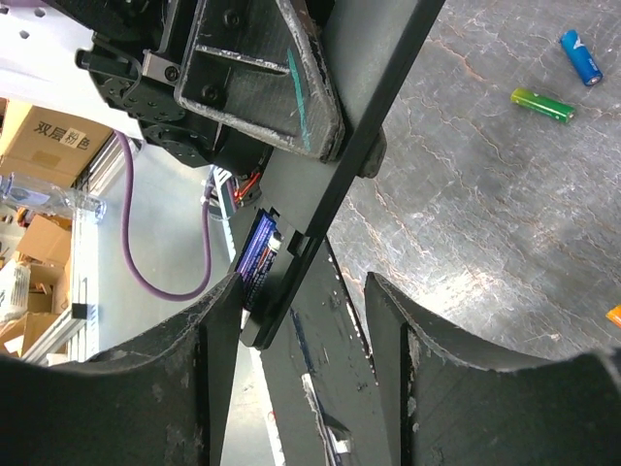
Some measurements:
[request] How far are the pincers' tips from the blue battery at 583,62? A rough figure will do.
[reply] 24 cm
